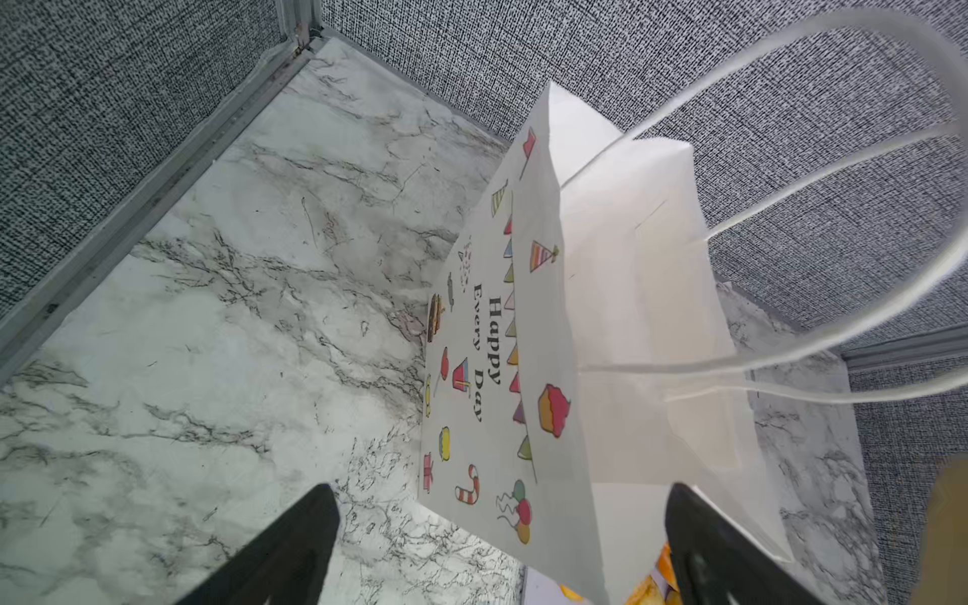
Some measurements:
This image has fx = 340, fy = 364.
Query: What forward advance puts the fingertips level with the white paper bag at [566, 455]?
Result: 2.2 centimetres.
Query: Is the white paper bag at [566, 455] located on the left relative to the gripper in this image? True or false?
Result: False.
